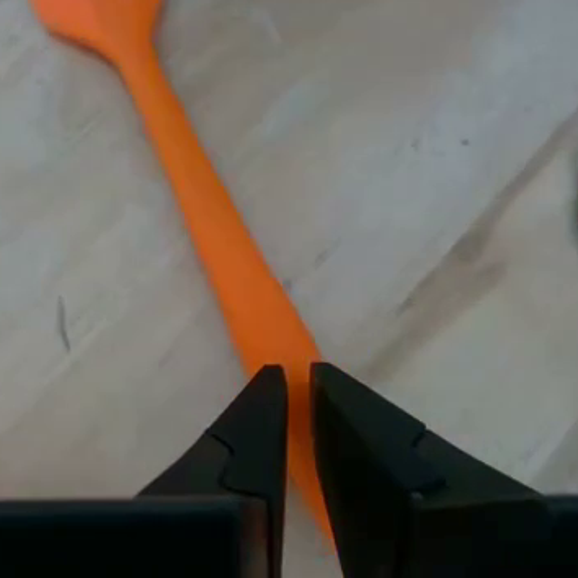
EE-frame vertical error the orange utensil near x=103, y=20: 7.5 cm up
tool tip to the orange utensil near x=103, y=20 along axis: 6.3 cm
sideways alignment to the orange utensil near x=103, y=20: 4.8 cm to the left
